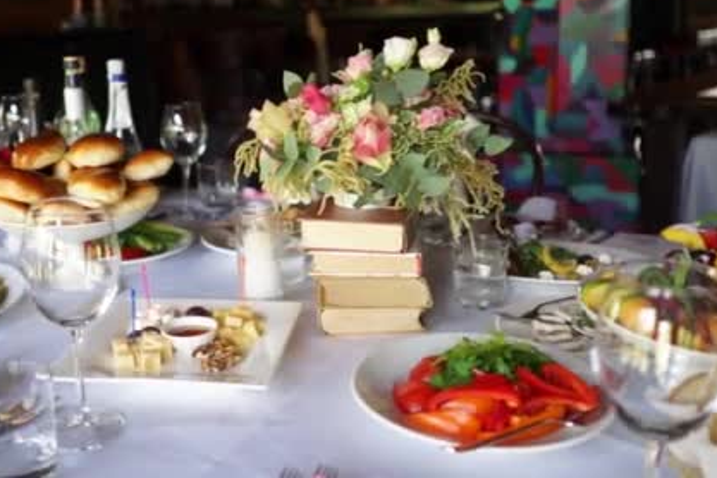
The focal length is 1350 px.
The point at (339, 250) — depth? 148.6 centimeters
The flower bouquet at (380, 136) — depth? 144.2 centimeters
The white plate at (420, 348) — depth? 137.4 centimeters
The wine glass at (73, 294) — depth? 128.8 centimeters
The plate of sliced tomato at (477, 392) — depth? 120.6 centimeters
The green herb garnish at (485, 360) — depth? 125.7 centimeters
